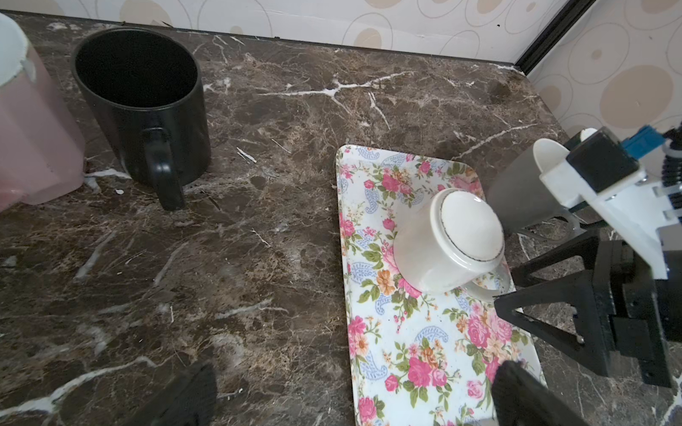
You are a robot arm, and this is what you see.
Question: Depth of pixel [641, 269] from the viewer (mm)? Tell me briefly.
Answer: The camera is 172 millimetres from pixel [641, 269].

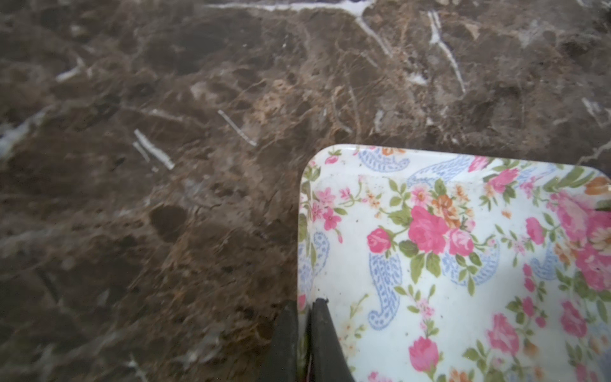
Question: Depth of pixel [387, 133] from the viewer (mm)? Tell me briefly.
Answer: The camera is 136 millimetres from pixel [387, 133].

